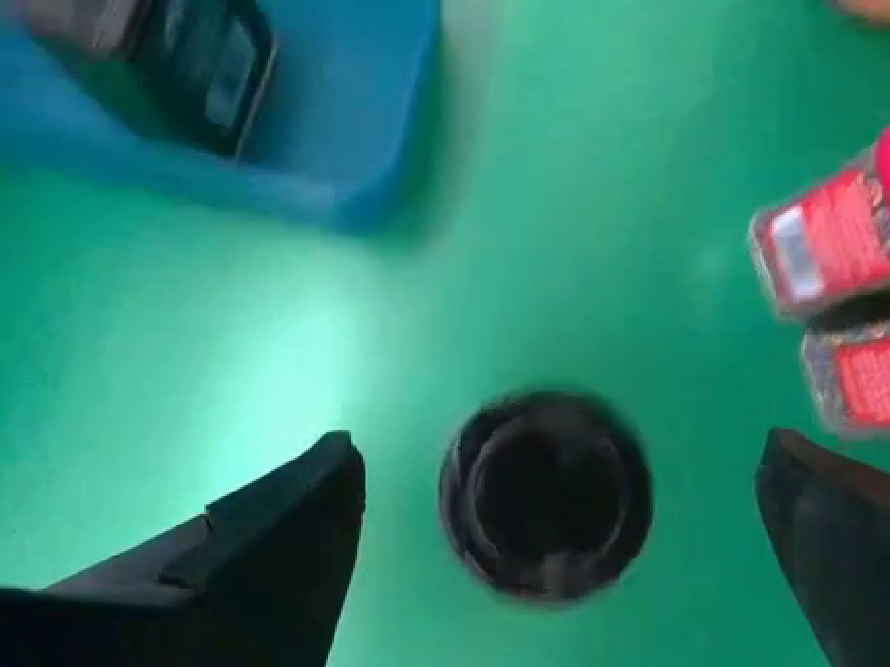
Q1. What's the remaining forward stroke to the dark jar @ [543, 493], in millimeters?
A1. Approximately 9 millimeters

